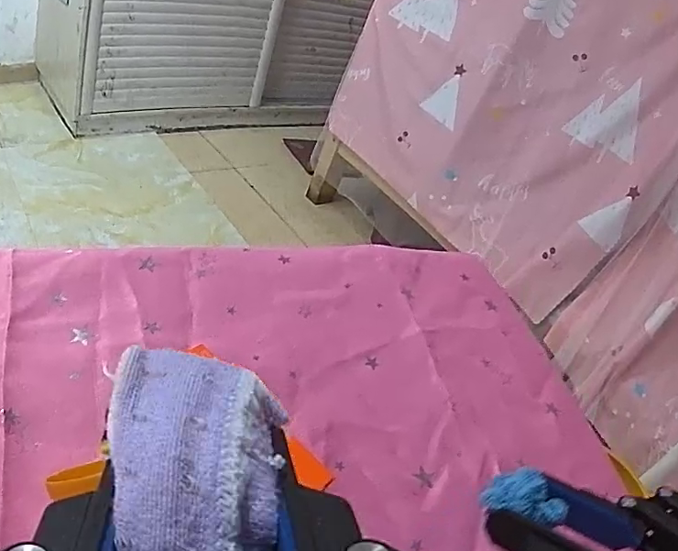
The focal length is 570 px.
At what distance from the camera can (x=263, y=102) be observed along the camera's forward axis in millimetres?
2309

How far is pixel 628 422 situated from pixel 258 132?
174.5cm

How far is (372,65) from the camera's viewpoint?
5.417ft

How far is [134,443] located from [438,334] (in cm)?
30.4

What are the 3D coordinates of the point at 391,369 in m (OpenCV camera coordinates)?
(0.032, 0.055, 0.333)

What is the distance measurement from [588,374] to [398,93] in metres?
0.929

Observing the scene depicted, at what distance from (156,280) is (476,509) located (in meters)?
0.224

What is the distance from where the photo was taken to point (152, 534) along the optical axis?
0.079 meters

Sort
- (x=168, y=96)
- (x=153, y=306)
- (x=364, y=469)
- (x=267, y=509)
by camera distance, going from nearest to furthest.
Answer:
(x=267, y=509) → (x=364, y=469) → (x=153, y=306) → (x=168, y=96)

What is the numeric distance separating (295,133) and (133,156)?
78.4 centimetres

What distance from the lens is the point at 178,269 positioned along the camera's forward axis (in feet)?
1.088

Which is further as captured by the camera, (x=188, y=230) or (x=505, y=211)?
(x=188, y=230)

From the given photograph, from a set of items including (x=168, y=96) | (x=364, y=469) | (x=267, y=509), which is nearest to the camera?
(x=267, y=509)

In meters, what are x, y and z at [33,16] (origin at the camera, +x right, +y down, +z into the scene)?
(-1.212, -1.137, 1.941)

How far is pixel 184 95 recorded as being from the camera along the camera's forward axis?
2017mm

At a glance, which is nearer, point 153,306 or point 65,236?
point 153,306

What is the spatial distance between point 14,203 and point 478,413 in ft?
5.093

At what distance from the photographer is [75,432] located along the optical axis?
22.5cm

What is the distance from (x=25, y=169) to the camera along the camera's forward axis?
1.600 metres

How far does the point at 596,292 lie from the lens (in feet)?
4.220

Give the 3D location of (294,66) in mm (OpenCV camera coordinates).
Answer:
(-156, -891, 2294)

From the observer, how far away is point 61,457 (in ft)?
0.698

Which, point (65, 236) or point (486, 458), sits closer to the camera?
point (486, 458)
